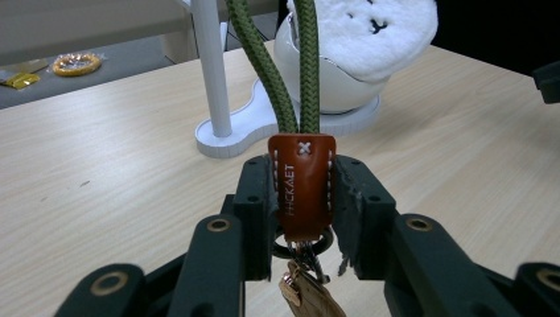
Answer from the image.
The range from the camera to the spot at column 28, row 254 is 21 centimeters.
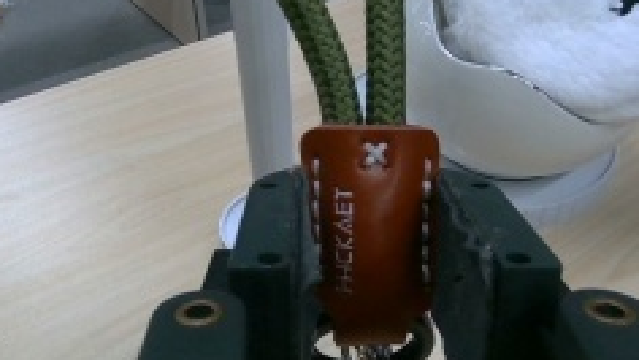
The range from the camera to the spot at column 326, row 166 is 9 centimeters.
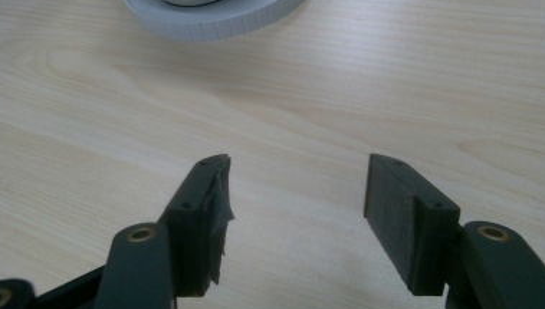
The range from the camera to the spot at column 78, row 170 is 18 centimeters.
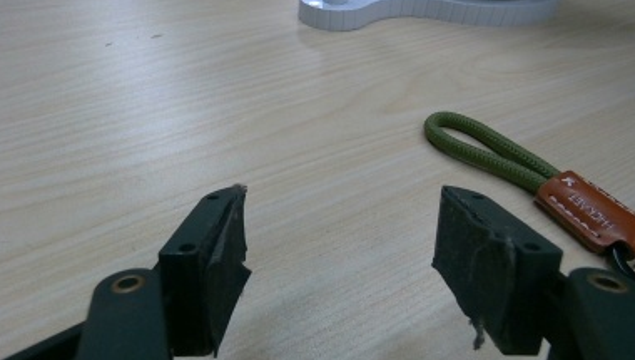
The range from the camera to the spot at column 615, row 143 is 19 centimeters.
